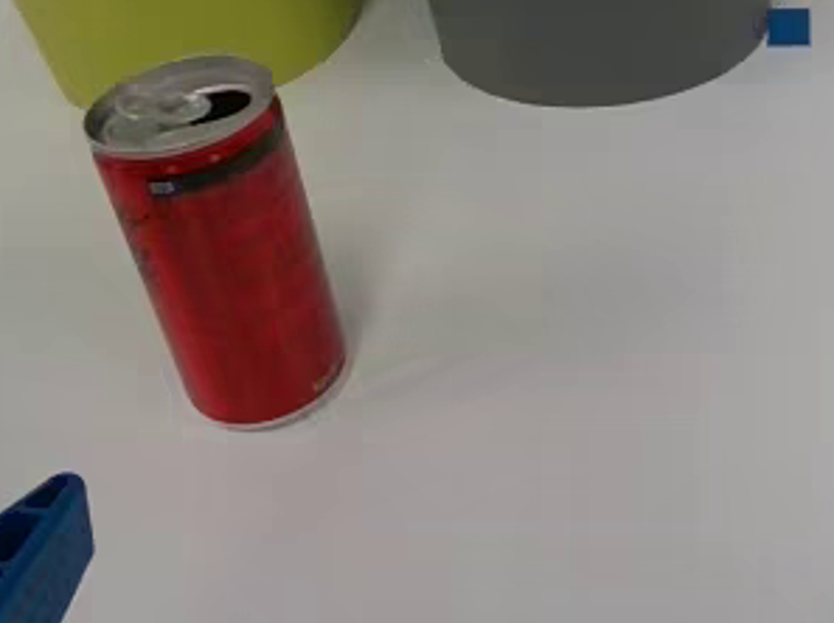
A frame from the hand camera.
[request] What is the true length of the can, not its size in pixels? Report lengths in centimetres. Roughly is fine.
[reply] I make the can about 11cm.
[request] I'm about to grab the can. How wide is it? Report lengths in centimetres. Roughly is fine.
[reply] Around 5cm across.
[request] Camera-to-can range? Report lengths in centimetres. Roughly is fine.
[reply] 30cm.
